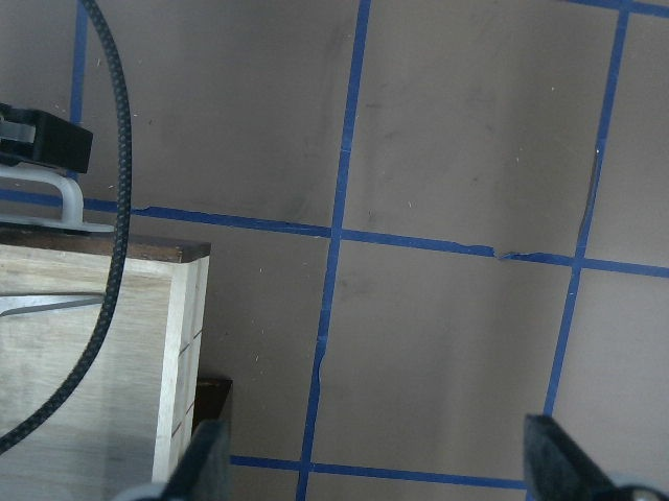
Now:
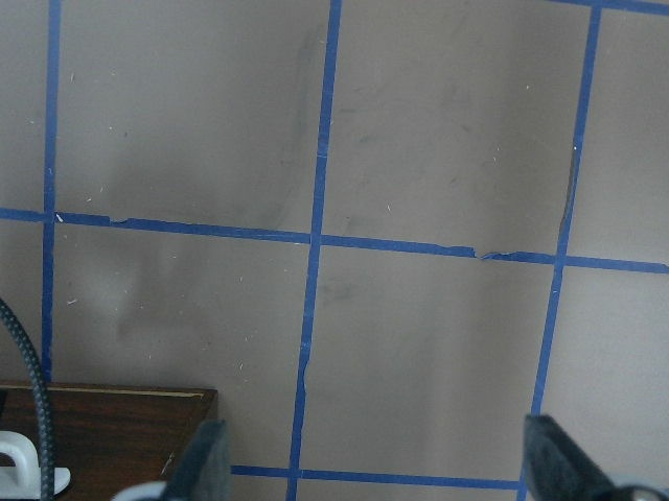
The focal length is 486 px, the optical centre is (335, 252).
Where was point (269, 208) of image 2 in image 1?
[290, 200]
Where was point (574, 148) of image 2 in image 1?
[596, 151]
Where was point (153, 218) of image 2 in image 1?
[174, 207]
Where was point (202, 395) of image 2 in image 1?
[217, 385]
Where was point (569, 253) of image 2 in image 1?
[587, 255]
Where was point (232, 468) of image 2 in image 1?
[244, 459]
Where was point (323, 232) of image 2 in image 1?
[344, 226]
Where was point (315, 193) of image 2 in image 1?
[337, 187]
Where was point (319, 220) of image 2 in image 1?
[340, 215]
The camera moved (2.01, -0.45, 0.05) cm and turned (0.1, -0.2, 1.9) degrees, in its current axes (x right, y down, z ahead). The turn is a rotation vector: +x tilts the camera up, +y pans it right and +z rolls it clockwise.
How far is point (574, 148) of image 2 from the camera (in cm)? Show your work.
Match in image 1: (596, 151)
Lens distortion: small
Without the rotation = (596, 151) rotated by (-0.1, 0.2, -1.9) degrees = (595, 143)
Parallax in x = 595 - 574 = 21 px
Pixels from centre = 595 - 335 = 260 px
Depth = (focal length * move right - pixels from centre * move ahead) / parallax = (486 * 2.01 - 260 * 0.05) / 21 = (976.86 - 13) / 21 = 963.86 / 21 = 45.9 cm
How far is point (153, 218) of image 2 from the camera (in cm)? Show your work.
Match in image 1: (174, 207)
Lens distortion: small
Without the rotation = (174, 207) rotated by (-0.1, 0.2, -1.9) degrees = (175, 213)
Parallax in x = 175 - 153 = 22 px
Pixels from centre = 175 - 335 = -160 px
Depth = (focal length * move right - pixels from centre * move ahead) / parallax = (486 * 2.01 - (-160) * 0.05) / 22 = (976.86 - (-8)) / 22 = 984.86 / 22 = 44.8 cm
